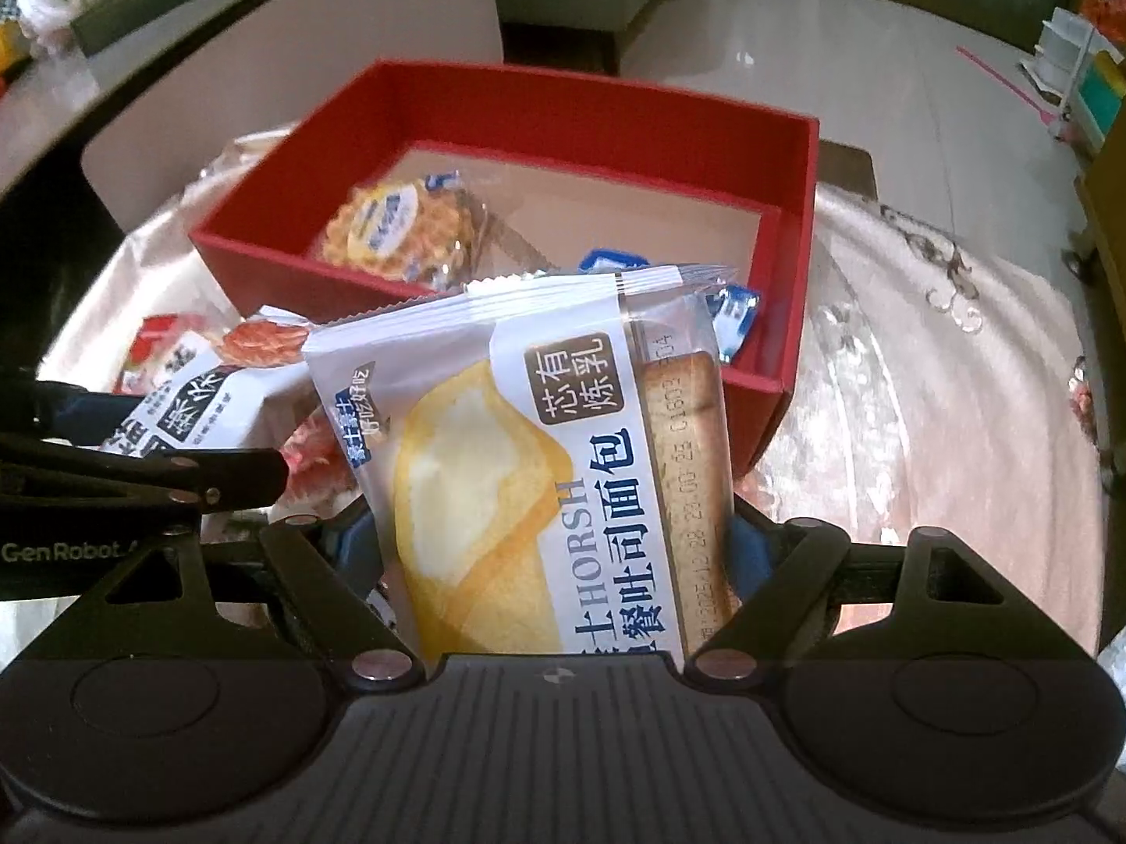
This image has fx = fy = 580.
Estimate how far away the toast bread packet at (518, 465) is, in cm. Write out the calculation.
Real size ≈ 7.6 cm
Opposite edges: (353, 466), (730, 465)
Size in pixels = sqrt((730 - 353)^2 + (466 - 465)^2) = 377 px
Depth = focal length * real size / size in pixels = 580 * 7.6 / 377 = 11.7 cm
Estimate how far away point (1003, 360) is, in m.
0.253
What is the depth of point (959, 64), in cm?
101.1
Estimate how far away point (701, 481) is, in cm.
10.7
